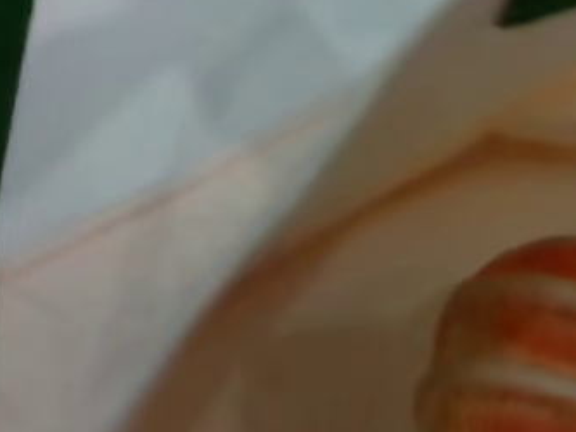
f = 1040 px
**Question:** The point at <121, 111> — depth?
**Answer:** The point at <121, 111> sits about 0.407 m away.

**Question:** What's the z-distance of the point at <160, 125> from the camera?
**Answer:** I'd estimate 0.401 m.

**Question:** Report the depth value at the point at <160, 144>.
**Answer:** The depth is 0.395 m.

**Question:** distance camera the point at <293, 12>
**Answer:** 0.436 m or so.

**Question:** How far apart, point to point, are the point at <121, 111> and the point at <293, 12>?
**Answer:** 0.085 m or so.

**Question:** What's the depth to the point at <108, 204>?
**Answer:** That's 0.380 m.

